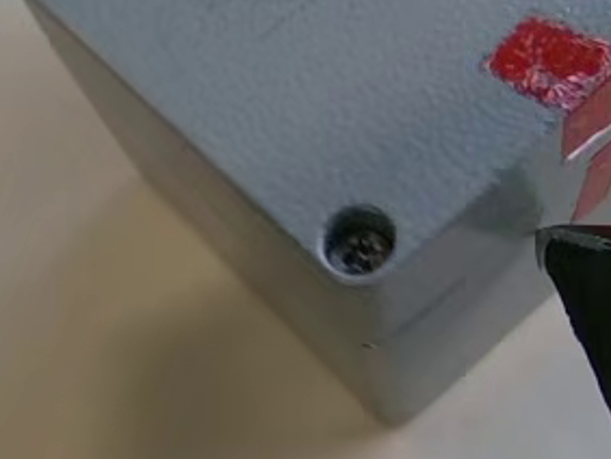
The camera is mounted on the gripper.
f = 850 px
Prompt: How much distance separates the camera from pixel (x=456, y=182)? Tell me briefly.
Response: 3.7 inches or so.

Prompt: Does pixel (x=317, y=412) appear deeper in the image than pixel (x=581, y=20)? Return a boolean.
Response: true

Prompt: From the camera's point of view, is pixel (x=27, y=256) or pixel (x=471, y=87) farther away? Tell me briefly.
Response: Probably pixel (x=27, y=256).

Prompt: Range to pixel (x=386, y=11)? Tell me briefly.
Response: 4.1 inches from the camera.

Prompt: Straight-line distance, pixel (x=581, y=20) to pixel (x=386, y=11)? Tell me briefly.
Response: About 0.9 inches, straight-line.

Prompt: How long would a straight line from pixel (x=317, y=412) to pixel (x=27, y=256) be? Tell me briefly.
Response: It comes to 2.5 inches.

